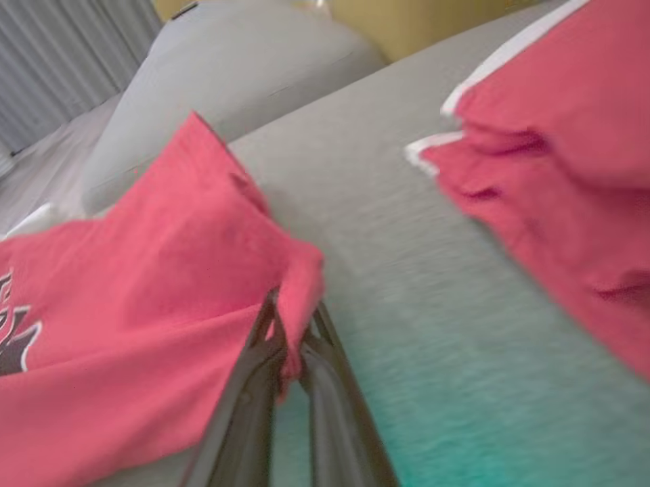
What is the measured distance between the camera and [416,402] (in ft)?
0.35

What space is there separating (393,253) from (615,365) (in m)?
0.08

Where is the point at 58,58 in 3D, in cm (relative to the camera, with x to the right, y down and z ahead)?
(-236.6, -166.6, 279.6)

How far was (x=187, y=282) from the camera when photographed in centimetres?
13.2

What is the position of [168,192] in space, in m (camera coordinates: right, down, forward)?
(-0.083, -0.027, 0.172)

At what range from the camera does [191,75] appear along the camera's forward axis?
0.61m

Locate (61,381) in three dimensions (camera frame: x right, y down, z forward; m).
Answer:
(-0.104, 0.055, 0.116)

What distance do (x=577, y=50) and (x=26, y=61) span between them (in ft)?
13.38

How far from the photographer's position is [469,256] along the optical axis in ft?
0.46

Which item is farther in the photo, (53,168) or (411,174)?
(53,168)

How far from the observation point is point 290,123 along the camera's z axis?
29.6 cm

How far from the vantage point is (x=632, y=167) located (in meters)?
0.11

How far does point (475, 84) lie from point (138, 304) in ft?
0.64

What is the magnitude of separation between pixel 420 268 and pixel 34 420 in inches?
6.72

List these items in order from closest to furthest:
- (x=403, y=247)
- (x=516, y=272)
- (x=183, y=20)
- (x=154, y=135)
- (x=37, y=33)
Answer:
1. (x=516, y=272)
2. (x=403, y=247)
3. (x=154, y=135)
4. (x=183, y=20)
5. (x=37, y=33)

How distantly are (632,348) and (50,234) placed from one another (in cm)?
30.2

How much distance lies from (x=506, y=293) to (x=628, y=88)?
85 mm

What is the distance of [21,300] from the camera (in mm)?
194

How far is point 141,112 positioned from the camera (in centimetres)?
58.0

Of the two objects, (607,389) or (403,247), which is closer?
(607,389)

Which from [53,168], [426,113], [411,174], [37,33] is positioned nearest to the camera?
[411,174]

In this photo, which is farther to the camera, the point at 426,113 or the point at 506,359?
the point at 426,113

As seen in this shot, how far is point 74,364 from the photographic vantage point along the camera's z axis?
4.62 inches
